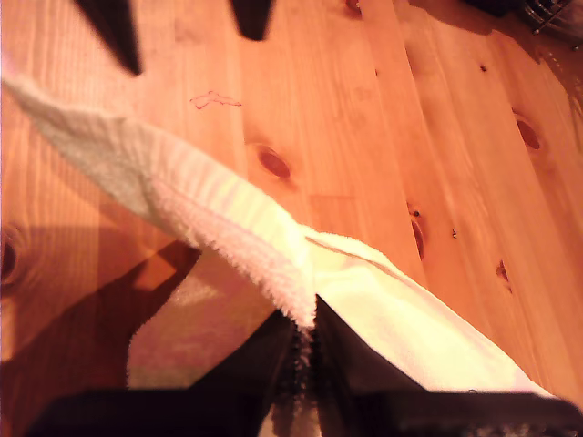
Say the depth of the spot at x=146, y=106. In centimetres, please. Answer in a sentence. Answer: The distance between the lens and the spot at x=146, y=106 is 28.3 centimeters.
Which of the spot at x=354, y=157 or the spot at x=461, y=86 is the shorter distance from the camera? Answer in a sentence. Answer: Between the spot at x=354, y=157 and the spot at x=461, y=86, the one closer to the camera is the spot at x=354, y=157.
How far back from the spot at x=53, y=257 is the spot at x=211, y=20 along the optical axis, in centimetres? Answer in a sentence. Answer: The distance from the camera to the spot at x=211, y=20 exceeds that to the spot at x=53, y=257 by 11.0 centimeters.
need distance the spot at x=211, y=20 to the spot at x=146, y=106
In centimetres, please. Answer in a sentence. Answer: The spot at x=146, y=106 lies at a distance from the spot at x=211, y=20 of about 10.5 centimeters.
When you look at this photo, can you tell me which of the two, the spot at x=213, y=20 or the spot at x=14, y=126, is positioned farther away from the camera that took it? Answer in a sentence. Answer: Comparing how far the spot at x=213, y=20 and the spot at x=14, y=126 are from the camera, the farther is the spot at x=213, y=20.
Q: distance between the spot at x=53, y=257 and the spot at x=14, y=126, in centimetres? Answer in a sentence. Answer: The real-world distance between the spot at x=53, y=257 and the spot at x=14, y=126 is approximately 8.3 centimeters.
